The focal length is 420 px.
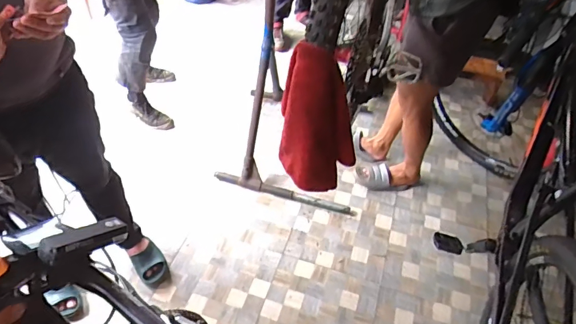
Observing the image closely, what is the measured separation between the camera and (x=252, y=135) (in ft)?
6.08

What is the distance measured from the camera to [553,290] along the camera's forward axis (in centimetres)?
143.5

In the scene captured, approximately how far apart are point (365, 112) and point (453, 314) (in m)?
1.24

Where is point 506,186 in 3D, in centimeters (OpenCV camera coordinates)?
(103.0, 11.7, 195.8)

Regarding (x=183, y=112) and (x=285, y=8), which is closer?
(x=183, y=112)

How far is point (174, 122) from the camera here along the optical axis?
2.17 m

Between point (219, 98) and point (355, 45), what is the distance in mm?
1425

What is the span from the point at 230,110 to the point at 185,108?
24.8 cm

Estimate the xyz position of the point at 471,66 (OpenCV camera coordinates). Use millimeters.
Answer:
(859, -449, 1949)

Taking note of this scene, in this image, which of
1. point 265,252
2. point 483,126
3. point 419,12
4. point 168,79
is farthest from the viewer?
point 168,79

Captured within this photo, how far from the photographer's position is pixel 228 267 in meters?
1.61

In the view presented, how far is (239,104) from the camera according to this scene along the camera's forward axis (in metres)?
2.29

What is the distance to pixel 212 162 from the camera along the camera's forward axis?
1.99 metres

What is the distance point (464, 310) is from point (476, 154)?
2.875ft

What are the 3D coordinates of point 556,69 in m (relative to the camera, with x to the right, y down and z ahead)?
(0.838, -0.290, 1.296)

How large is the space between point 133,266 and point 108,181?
0.41 metres

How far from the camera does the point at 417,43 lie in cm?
134.0

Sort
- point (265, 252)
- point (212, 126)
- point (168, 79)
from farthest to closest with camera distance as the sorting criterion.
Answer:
point (168, 79), point (212, 126), point (265, 252)

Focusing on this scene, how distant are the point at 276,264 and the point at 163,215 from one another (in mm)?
528

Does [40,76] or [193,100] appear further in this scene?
[193,100]

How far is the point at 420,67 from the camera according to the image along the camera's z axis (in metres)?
1.30

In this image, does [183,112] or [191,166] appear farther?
[183,112]

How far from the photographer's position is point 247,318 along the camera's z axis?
148.6 cm
